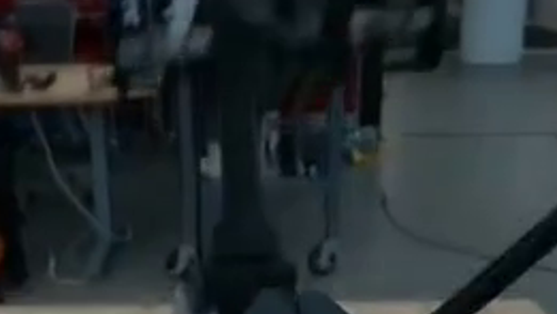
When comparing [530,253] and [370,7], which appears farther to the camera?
[530,253]

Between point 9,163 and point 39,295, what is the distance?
0.524 metres

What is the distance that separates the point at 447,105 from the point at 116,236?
3.031m

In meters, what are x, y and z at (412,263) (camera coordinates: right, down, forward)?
(0.512, 0.412, 2.653)

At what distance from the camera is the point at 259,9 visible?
0.348 m

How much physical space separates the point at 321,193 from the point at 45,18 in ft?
4.901

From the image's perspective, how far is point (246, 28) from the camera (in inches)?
13.93

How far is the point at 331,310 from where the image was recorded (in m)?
0.096

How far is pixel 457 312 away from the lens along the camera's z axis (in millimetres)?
663

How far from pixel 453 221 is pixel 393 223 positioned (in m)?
0.268

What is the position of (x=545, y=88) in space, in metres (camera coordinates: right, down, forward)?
(2.019, -0.509, 5.387)

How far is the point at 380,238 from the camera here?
9.428ft

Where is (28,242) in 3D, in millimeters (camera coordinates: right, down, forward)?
(-1024, 350, 2766)

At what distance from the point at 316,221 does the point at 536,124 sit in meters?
2.271

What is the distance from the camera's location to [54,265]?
2.559m

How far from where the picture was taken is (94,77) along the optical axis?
2718 millimetres

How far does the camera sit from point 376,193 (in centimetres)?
338.0

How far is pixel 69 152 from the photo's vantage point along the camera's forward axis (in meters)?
3.239

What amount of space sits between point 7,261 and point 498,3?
3817 mm

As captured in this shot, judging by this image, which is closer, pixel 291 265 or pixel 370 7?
pixel 370 7

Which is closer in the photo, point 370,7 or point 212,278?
point 370,7
